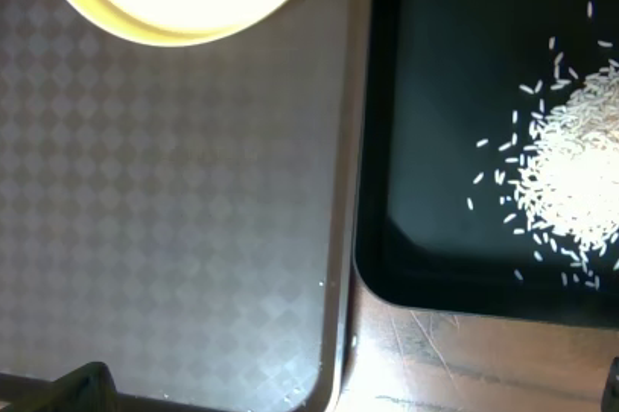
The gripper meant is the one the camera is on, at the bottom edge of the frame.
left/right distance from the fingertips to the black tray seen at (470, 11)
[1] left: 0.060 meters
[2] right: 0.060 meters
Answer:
2
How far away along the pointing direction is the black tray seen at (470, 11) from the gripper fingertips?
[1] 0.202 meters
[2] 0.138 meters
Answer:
1
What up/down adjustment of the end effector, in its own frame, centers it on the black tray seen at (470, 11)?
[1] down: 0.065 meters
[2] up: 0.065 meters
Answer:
2
